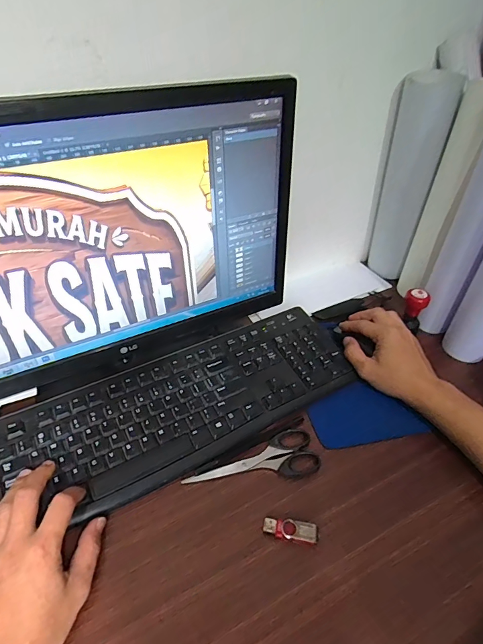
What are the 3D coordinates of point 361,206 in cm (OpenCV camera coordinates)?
(21.5, -20.7, 69.4)

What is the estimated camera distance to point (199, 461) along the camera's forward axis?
0.431m

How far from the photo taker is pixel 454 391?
18.67 inches

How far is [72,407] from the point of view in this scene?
457 mm

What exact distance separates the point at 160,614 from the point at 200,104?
455mm

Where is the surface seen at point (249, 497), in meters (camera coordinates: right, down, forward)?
(0.009, 0.186, 0.408)

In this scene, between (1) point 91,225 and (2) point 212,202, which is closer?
(1) point 91,225

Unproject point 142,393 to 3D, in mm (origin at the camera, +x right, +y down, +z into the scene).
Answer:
(-122, 88, 476)

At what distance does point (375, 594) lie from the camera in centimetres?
35.5

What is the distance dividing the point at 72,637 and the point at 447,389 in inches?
18.18

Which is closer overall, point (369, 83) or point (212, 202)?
point (212, 202)

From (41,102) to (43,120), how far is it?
12mm

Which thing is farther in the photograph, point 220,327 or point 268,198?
point 220,327

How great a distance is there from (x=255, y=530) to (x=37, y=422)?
27.1 cm

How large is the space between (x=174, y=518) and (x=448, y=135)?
595mm

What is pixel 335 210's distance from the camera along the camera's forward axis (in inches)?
28.48

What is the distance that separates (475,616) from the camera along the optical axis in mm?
352

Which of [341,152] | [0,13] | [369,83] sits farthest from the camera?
[341,152]

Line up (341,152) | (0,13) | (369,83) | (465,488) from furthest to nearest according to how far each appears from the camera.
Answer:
1. (341,152)
2. (369,83)
3. (465,488)
4. (0,13)

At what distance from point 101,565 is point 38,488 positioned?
0.095 m

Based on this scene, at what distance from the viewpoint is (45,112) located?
0.301m

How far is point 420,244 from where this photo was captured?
62.3cm

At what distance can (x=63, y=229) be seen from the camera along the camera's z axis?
35.2 cm
